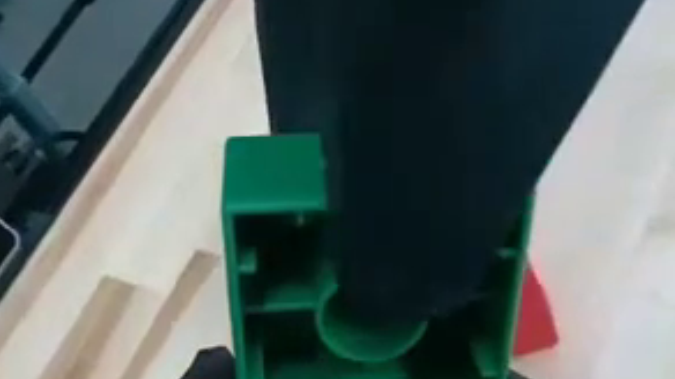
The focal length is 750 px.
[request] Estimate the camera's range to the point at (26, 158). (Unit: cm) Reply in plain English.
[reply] Relative to the camera, the point at (26, 158) sits at a depth of 38.8 centimetres.
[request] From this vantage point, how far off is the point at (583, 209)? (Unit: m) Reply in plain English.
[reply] In this image, the depth of the point at (583, 209) is roughly 0.282 metres.
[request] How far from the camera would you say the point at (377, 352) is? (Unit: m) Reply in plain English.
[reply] From the viewpoint of this photo, the point at (377, 352) is 0.082 metres away.
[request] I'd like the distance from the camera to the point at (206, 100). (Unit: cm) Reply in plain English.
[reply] The camera is separated from the point at (206, 100) by 40.0 centimetres.
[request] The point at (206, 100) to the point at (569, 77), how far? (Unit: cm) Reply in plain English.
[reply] Between the point at (206, 100) and the point at (569, 77), the distance is 34.8 centimetres.
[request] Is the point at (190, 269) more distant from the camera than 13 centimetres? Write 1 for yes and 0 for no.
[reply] 1
